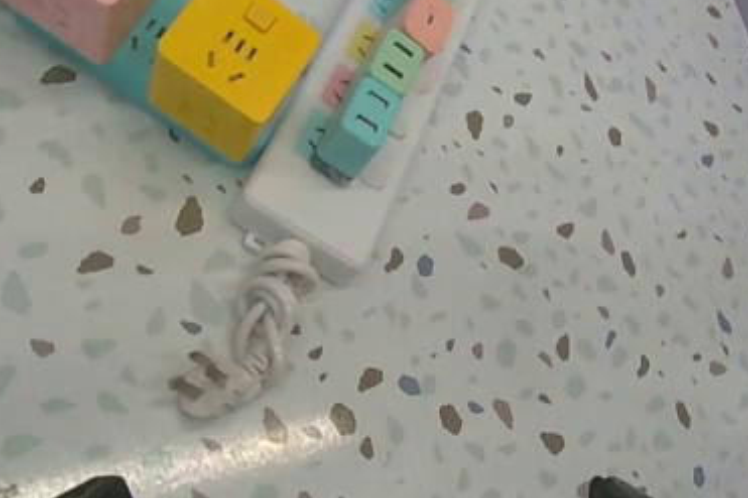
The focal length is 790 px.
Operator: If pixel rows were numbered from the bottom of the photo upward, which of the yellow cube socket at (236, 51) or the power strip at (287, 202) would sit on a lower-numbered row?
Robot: the power strip
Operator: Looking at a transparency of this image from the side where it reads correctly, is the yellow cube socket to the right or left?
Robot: left
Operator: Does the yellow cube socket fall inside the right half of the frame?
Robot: no
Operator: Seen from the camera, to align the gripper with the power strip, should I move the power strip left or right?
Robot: right
